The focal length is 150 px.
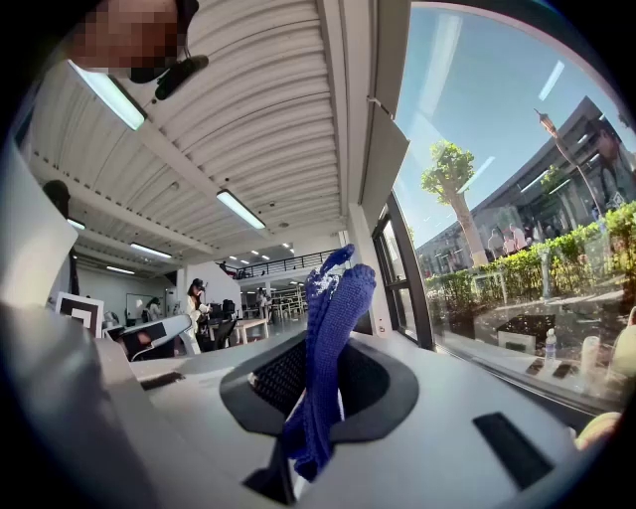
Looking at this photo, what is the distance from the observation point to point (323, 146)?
1836 mm

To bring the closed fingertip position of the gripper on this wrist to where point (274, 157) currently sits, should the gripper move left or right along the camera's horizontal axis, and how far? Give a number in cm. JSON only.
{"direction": "left", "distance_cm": 66.1}

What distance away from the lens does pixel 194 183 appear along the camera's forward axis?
167.9 centimetres

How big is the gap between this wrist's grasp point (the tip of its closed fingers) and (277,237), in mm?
4319

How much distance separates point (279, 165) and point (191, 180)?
1328 millimetres

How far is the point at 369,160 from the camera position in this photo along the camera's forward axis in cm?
169.1

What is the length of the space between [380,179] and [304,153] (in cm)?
115.2

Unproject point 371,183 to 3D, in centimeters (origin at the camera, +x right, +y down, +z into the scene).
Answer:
(67.7, -99.1, 187.6)

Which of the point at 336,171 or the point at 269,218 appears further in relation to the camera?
the point at 269,218

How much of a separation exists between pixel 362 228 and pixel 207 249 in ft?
14.812

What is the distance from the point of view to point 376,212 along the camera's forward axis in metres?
1.969

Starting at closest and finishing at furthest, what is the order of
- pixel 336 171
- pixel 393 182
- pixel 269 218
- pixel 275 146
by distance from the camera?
pixel 393 182
pixel 275 146
pixel 336 171
pixel 269 218

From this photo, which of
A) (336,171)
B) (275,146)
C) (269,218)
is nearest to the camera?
(275,146)

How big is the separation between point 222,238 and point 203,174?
2.440 m

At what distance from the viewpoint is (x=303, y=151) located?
1.865 meters

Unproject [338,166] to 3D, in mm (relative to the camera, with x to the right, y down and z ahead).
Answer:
(271, -1437, 2193)

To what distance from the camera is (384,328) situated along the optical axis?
84.89 inches

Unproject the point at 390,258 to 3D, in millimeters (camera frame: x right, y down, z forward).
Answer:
(1083, 46, 2251)

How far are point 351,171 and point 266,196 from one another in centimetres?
161.1

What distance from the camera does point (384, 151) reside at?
1202mm

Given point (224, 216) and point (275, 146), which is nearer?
point (275, 146)

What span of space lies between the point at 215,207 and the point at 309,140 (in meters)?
2.215

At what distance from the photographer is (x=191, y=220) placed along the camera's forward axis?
8.861ft

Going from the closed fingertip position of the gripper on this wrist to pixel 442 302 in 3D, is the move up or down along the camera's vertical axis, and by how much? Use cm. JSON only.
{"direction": "down", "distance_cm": 35.3}

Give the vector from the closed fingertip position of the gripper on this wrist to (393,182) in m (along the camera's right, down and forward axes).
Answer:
(0.661, -0.727, 1.112)

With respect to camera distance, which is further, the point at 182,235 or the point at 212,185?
the point at 182,235

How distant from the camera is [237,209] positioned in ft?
7.304
